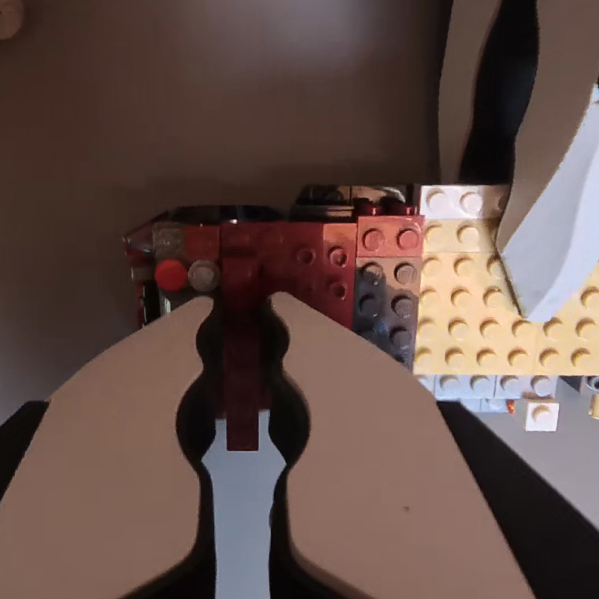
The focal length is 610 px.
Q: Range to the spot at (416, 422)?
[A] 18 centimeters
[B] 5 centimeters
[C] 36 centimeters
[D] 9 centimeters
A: [D] 9 centimeters
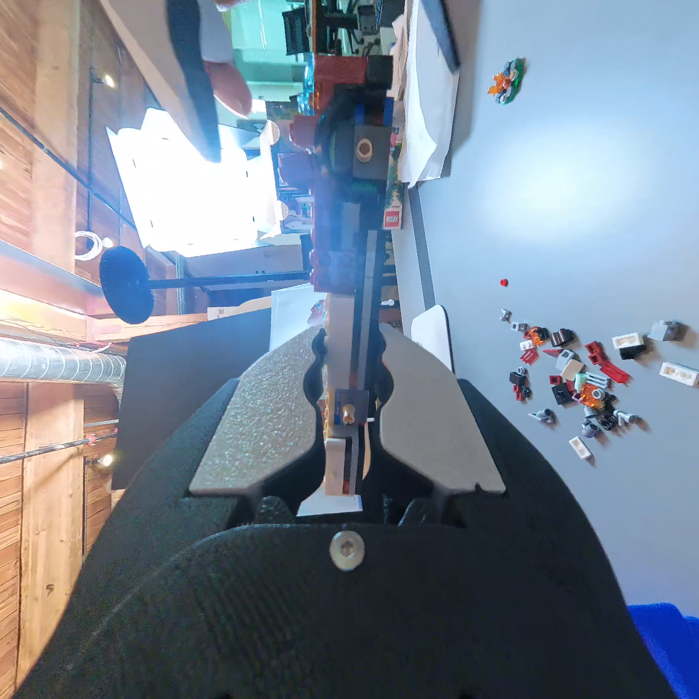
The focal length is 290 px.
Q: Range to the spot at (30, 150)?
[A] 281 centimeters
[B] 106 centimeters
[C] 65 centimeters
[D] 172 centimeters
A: [A] 281 centimeters
